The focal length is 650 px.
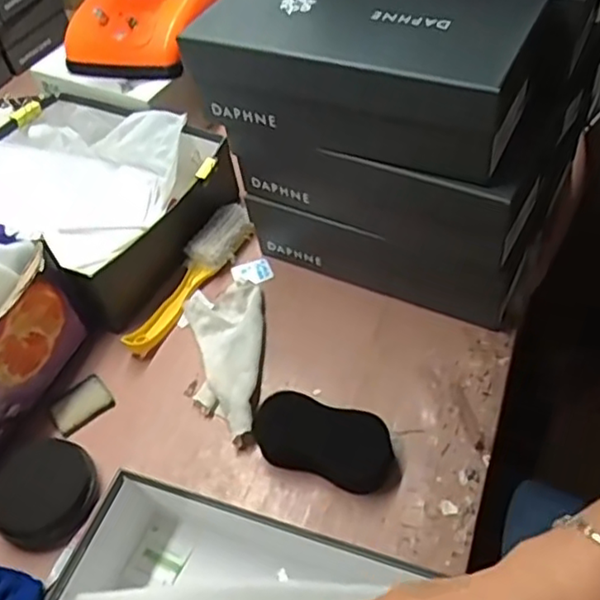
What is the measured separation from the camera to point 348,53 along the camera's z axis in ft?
1.93

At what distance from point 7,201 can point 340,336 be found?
1.506ft

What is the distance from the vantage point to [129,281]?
31.87 inches

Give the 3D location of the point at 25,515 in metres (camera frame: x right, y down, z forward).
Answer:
(-0.241, 0.189, 0.590)

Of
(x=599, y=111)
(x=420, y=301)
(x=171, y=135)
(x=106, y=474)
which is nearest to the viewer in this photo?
(x=106, y=474)

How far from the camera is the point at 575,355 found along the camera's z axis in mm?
1278

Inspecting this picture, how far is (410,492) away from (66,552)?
30.6 cm

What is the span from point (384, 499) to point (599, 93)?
0.76m

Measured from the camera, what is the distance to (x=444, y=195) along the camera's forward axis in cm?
55.9

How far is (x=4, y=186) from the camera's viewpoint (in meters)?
0.83

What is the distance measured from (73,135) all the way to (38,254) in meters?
0.30

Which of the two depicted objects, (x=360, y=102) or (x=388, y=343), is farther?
(x=388, y=343)

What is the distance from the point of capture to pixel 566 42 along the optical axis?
641mm

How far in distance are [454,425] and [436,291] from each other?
13.5 cm

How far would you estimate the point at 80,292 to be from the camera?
27.32 inches

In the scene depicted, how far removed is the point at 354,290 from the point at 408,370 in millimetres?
116

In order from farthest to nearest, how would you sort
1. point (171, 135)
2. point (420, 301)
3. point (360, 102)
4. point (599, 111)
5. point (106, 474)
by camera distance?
1. point (599, 111)
2. point (171, 135)
3. point (420, 301)
4. point (106, 474)
5. point (360, 102)

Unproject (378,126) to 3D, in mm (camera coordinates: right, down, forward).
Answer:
(67, -147, 544)

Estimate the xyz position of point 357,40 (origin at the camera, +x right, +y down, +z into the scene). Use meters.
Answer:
(0.053, -0.238, 0.583)

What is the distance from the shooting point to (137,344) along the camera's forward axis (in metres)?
0.70

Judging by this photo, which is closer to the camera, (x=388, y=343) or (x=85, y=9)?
(x=388, y=343)

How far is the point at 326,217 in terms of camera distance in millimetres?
678
